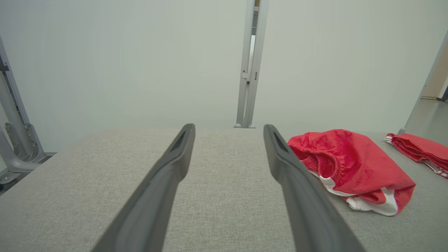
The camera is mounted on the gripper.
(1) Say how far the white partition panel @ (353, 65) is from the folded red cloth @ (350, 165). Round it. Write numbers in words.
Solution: Seventy-two centimetres.
